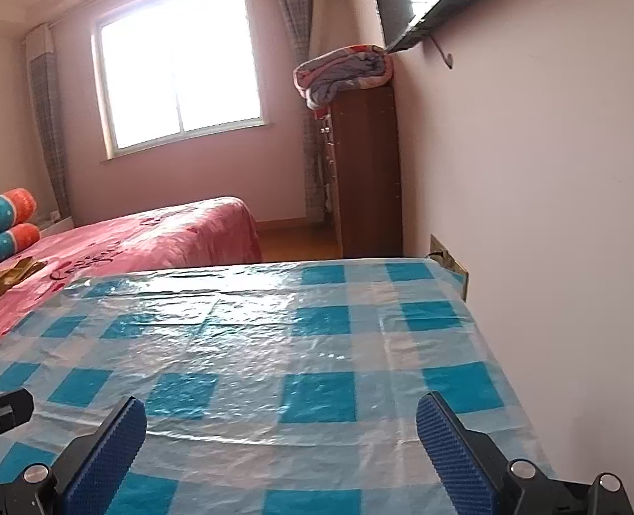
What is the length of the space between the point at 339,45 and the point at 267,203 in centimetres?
139.6

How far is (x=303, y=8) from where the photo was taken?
2129 millimetres

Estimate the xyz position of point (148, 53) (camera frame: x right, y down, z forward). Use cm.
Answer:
(-136.4, -180.8, 238.9)

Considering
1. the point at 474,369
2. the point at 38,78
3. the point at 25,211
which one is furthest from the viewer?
the point at 38,78

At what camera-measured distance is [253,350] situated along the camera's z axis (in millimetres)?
308

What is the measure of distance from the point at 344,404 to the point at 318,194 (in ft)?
8.229

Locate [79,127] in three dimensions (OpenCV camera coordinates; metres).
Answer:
(-2.069, -1.254, 2.475)

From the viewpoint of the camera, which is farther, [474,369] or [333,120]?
[333,120]

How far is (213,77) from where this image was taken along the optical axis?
2.494 metres

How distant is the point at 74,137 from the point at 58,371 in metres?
3.175

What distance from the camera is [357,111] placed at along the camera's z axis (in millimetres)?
1504

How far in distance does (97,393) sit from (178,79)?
2.917 metres

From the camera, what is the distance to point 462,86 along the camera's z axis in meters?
0.765

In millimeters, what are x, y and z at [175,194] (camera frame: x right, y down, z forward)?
(-1154, -544, 2716)

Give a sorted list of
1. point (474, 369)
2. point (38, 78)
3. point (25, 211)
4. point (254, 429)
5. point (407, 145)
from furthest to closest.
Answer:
point (38, 78) > point (25, 211) > point (407, 145) > point (474, 369) > point (254, 429)

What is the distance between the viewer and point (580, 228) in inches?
16.50

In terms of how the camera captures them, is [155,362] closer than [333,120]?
Yes

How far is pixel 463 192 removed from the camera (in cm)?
89.7

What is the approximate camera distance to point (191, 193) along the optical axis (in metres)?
2.721

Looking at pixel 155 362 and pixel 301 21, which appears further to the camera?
pixel 301 21

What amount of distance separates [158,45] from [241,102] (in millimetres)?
947

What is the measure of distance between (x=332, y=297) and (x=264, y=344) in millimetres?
107

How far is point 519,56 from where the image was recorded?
1.585 feet
